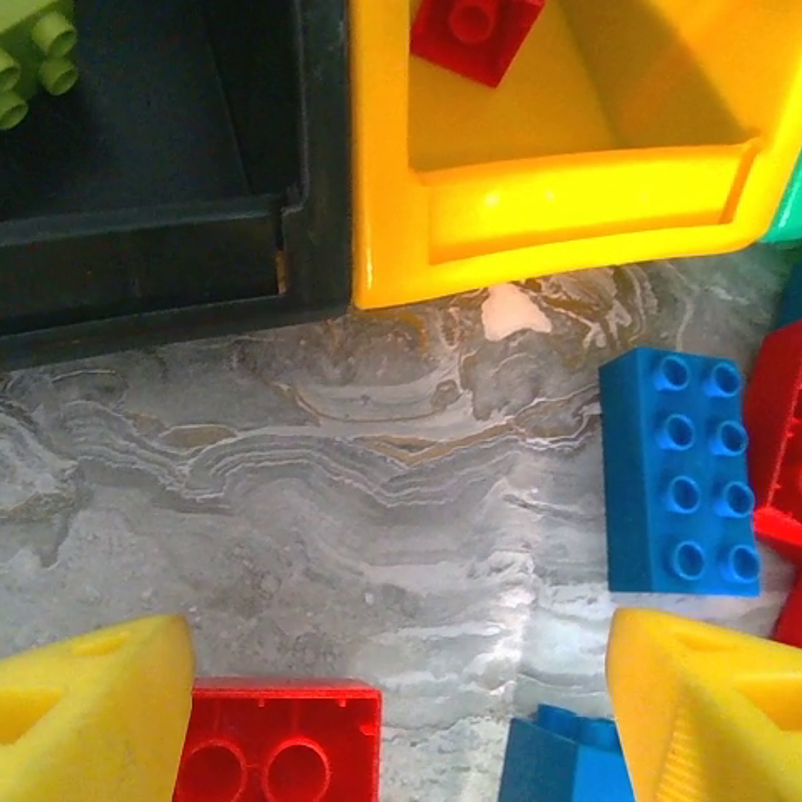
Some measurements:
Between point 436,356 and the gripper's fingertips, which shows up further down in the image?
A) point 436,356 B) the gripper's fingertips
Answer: B
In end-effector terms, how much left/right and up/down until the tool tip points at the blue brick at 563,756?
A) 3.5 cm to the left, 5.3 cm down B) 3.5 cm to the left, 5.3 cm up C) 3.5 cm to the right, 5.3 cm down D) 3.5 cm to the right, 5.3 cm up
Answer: C
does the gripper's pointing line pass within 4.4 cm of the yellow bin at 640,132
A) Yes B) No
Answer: B
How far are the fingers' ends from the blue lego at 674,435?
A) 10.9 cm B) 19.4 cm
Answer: A
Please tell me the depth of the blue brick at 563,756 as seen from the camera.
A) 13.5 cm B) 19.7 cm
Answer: A
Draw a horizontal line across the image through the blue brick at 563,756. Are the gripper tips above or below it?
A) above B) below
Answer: A
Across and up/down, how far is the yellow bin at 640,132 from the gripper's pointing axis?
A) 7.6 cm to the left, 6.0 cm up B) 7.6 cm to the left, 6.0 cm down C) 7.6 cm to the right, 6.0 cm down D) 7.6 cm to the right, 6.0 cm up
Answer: D
